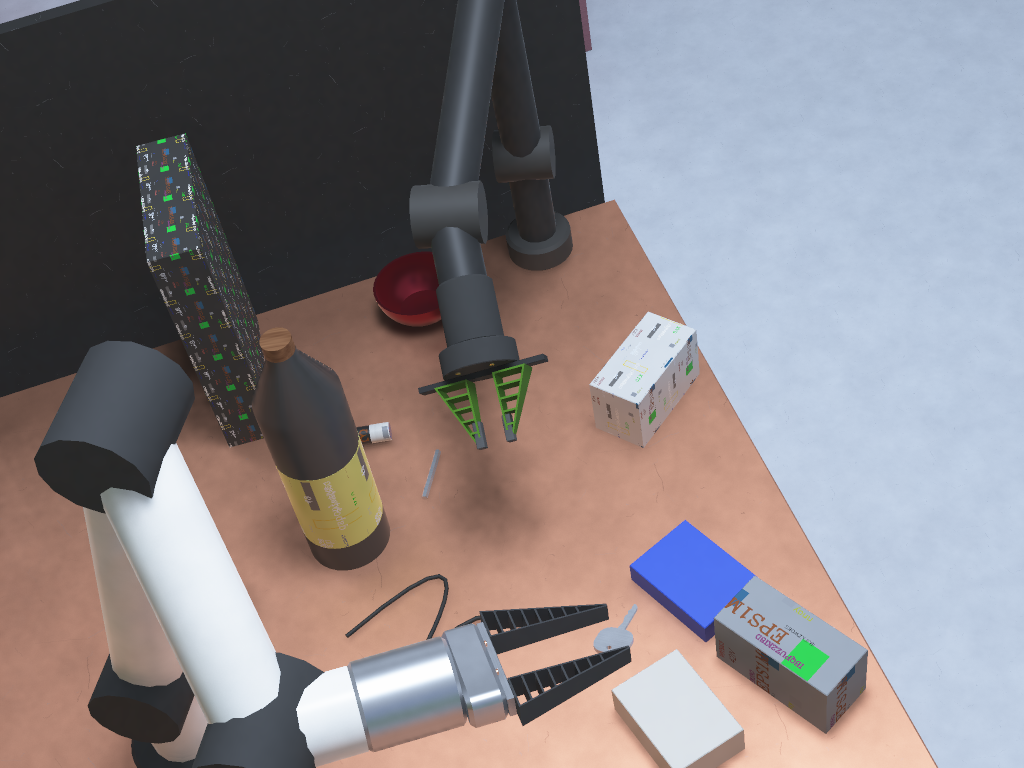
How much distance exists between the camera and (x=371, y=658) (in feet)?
3.66

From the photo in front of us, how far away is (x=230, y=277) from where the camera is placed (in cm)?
169.0

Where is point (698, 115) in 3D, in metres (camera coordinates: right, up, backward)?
(0.374, 0.538, -3.013)

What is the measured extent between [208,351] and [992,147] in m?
1.78

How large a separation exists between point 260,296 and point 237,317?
1.018 feet

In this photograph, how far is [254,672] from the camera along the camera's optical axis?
1.07m

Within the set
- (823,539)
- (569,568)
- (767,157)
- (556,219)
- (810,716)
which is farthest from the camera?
(767,157)

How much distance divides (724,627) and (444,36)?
78.7 centimetres

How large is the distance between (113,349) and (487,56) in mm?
575

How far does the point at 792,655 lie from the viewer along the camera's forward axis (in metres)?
1.36

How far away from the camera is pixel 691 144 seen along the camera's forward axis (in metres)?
2.96

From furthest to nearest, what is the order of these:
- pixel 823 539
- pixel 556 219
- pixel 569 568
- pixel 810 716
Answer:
pixel 823 539 > pixel 556 219 > pixel 569 568 > pixel 810 716

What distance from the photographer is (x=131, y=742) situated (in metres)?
1.45

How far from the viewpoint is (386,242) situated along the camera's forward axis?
1.96 meters

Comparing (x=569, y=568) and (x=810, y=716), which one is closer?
(x=810, y=716)

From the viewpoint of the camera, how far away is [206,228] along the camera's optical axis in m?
1.59

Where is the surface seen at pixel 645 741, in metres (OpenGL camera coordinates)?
(0.123, -0.329, -1.382)

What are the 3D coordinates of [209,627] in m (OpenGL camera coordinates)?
(-0.214, -0.172, -1.063)

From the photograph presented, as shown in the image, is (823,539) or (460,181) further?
(823,539)

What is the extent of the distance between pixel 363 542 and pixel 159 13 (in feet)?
2.03

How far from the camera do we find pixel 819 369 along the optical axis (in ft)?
8.29

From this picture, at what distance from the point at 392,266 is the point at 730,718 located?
0.73 m
